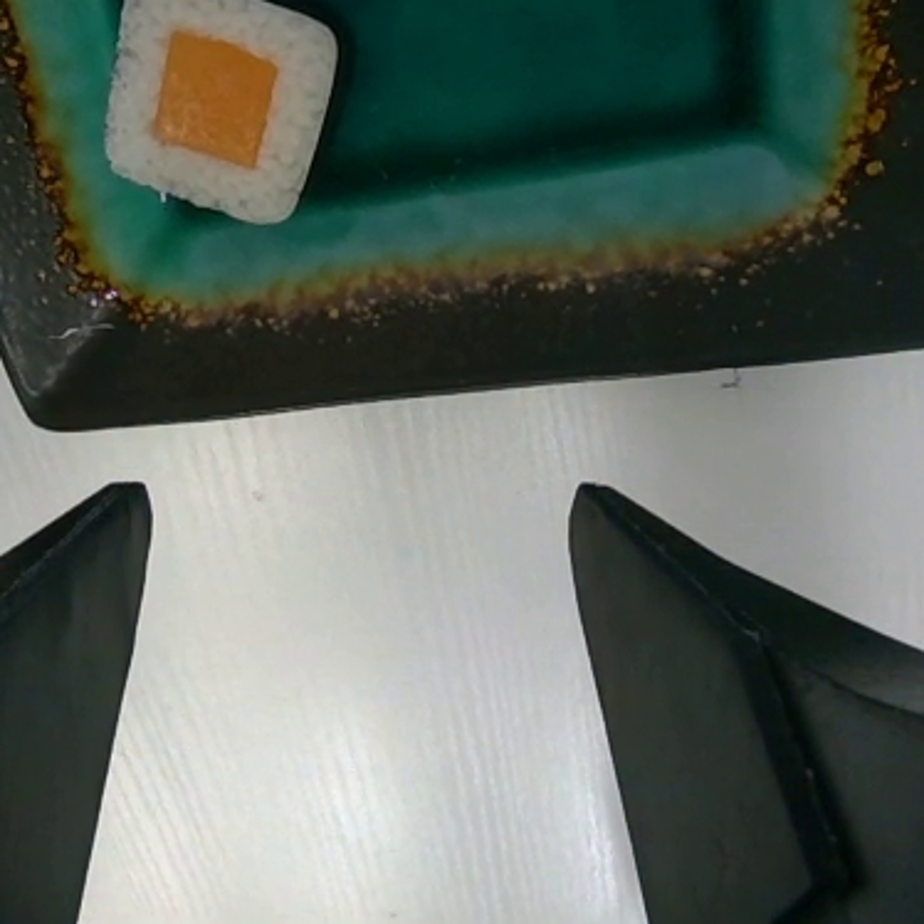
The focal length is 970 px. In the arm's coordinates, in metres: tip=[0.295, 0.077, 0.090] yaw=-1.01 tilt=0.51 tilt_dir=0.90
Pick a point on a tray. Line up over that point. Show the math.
Tray: at (903, 245)
Going straight down, the gripper lands at: (409, 371)
Gap right in the image ≈ 0.092 m
Gap up in the image ≈ 0.030 m
Image right, in the arm's axes = (cos(yaw), sin(yaw)) = (cos(-1.01), sin(-1.01)) = (0.532, -0.847)
Image up, in the arm's axes = (-sin(yaw), cos(yaw)) = (0.847, 0.532)
Move = gap right × image right + gap up × image up = 0.092 × (0.532, -0.847) + 0.030 × (0.847, 0.532) = (0.074, -0.062) m
Target = tip + move = (0.295, 0.077) + (0.074, -0.062) = (0.369, 0.015) m
Length of the move = √(0.074² + (-0.062)²) = 0.097 m
Already lined up (within 0.02 m)? 0.097 ≥ 0.02, so no
